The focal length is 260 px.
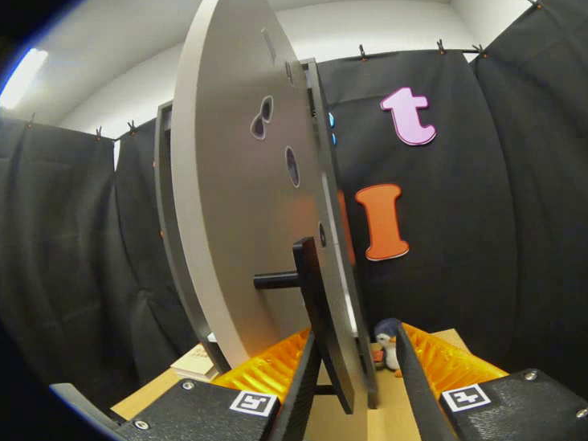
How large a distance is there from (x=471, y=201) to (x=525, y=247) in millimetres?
292

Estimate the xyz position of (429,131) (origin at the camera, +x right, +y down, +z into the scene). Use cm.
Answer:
(41.8, -33.3, 71.4)

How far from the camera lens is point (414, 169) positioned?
0.736m

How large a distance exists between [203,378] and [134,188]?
1.045 meters

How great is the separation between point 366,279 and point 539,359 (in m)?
0.791

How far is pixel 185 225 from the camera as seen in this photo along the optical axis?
11.3cm

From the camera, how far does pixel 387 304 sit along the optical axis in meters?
0.776

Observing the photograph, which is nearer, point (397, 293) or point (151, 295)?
point (397, 293)

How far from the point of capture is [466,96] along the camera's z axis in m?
0.672

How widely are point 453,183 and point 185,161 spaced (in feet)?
2.632

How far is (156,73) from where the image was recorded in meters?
1.257

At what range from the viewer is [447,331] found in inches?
27.17

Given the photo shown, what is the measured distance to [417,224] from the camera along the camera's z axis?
0.737 metres

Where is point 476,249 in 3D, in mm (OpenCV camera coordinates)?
(564, 108, 676)

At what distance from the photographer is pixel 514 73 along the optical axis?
51.5 cm

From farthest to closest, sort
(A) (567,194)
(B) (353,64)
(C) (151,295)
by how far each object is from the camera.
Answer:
1. (C) (151,295)
2. (B) (353,64)
3. (A) (567,194)

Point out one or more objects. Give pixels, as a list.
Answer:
- light wooden tabletop (394, 433)
